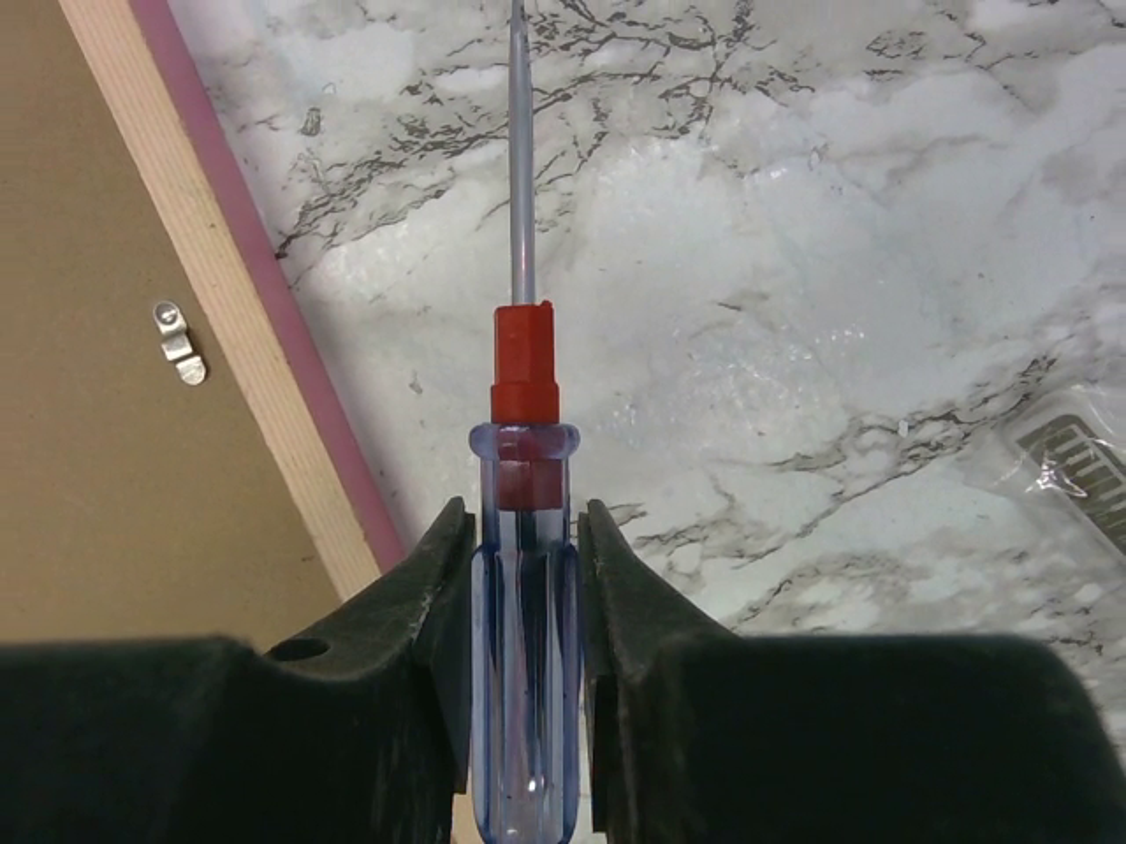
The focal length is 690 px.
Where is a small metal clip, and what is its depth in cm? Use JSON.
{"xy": [178, 350], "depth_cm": 18.5}
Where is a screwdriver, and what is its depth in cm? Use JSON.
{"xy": [525, 561], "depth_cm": 12.8}
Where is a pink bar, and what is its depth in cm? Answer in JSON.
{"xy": [173, 71], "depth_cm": 16.6}
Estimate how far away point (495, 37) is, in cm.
17.4
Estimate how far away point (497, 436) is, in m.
0.126
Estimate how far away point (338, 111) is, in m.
0.180
